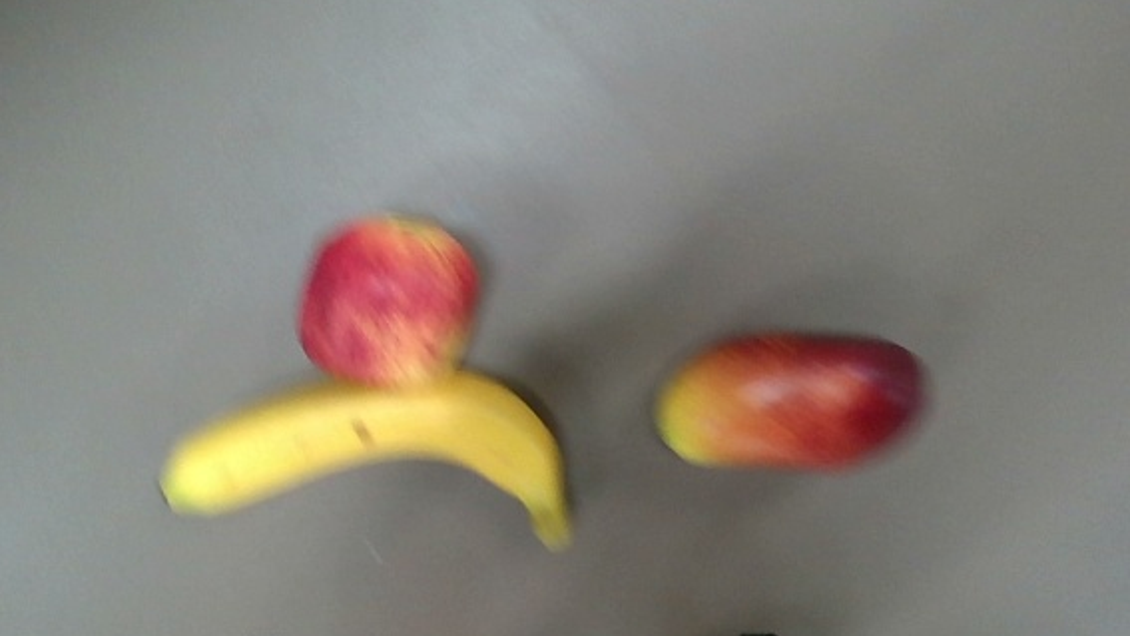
From the camera's view, can you rule out the mango-like fruit @ (794,401) being to the right of the streaked apple?

no

From the viewpoint of someone looking back toward the camera, is the banana on their left or right?

right

Would the centre of the photo get closer to the banana if the banana were nudged slightly leftward?

no

On a slide of this picture viewed from its printed side, which way from the mango-like fruit @ (794,401) is the streaked apple, right or left?

left

